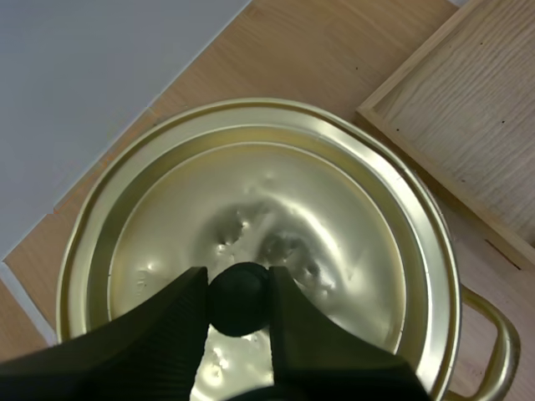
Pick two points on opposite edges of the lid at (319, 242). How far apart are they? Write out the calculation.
Physical size: about 15.7 cm
Edge pixels: (84, 206), (454, 263)
Size in the image = sqrt((454 - 84)^2 + (263 - 206)^2) = 374 px
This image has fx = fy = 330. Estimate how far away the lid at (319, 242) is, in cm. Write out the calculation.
Depth = focal length * physical size / size in the image = 330 * 15.7 / 374 = 13.9 cm
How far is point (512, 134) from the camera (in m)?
0.230
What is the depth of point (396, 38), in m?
0.264
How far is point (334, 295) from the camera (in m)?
0.138
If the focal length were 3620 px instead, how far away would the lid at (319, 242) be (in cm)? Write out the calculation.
Depth = focal length * physical size / size in the image = 3620 * 15.7 / 374 = 152.0 cm
